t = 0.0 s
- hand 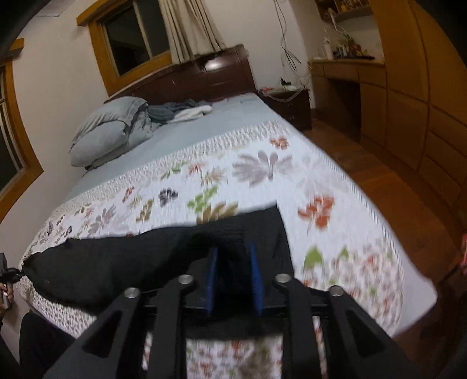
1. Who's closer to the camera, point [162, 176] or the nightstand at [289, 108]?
Point [162, 176]
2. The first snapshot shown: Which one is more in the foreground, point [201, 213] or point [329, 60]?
Point [201, 213]
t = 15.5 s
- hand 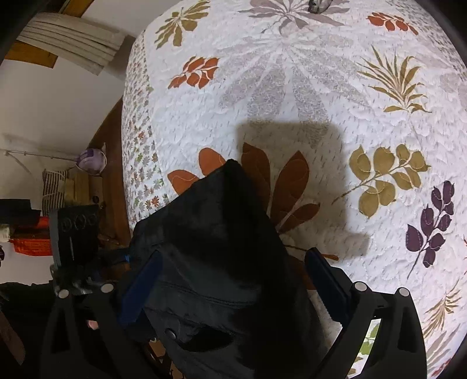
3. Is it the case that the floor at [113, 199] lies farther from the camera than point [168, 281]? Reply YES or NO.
YES
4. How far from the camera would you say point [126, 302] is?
About 6.2 centimetres
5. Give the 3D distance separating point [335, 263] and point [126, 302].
About 15.1 centimetres
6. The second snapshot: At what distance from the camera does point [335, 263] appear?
About 12.7 centimetres
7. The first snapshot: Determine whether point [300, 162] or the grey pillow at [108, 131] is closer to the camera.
Point [300, 162]
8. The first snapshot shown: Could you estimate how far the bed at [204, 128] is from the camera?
About 96.2 centimetres
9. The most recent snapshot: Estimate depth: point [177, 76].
About 19.7 centimetres
